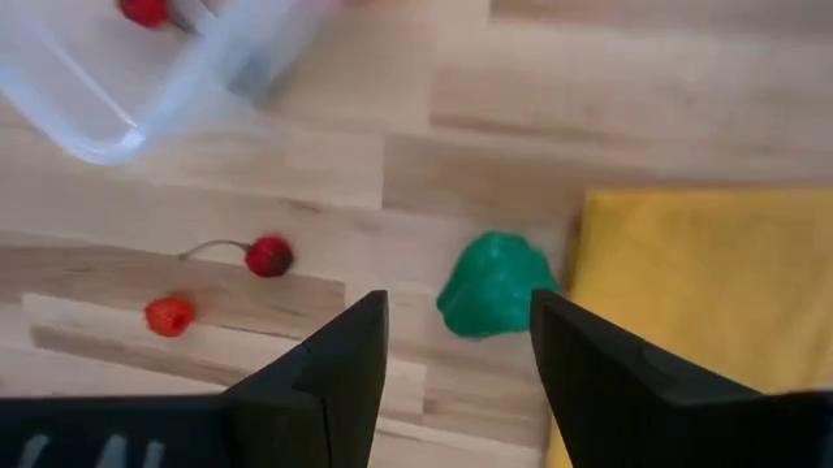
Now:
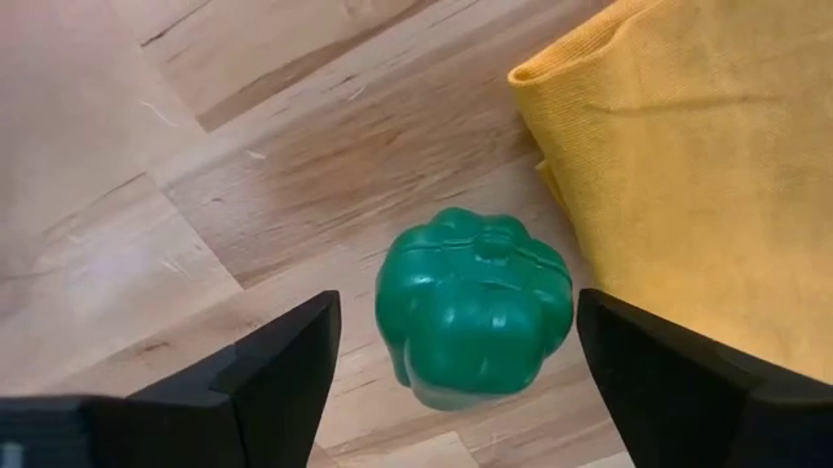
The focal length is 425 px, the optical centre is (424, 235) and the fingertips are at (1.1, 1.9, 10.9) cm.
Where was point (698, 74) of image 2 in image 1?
[666, 244]
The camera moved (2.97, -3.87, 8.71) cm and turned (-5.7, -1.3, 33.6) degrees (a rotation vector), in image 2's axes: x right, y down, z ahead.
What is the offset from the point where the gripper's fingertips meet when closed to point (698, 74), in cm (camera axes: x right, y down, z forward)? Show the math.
In image 1: (666, 244)
Lens distortion: small
With the camera's turn undone = (666, 244) rotated by (5.7, 1.3, -33.6) degrees = (634, 61)
Disparity in x = 634 - 698 = -64 px
Pixels from centre = 634 - 424 = 210 px
Depth = (focal length * move right - pixels from centre * move ahead) / disparity = (425 * 2.97 - 210 * 8.71) / (-64) = (1262.25 - 1829.1) / (-64) = -566.85 / (-64) = 8.9 cm
Right of the camera = (x - centre x) * depth / focal length = (698 - 424) * 8.9 / 425 = 5.7 cm
Down from the camera = (y - centre y) * depth / focal length = (74 - 235) * 8.9 / 425 = -3.4 cm
Offset = (right, down, depth) - fingertips = (5.7, -3.4, 8.9) - (1.1, 1.9, 10.9) = (4.6, -5.3, -2.0) cm
Between the fingers? no
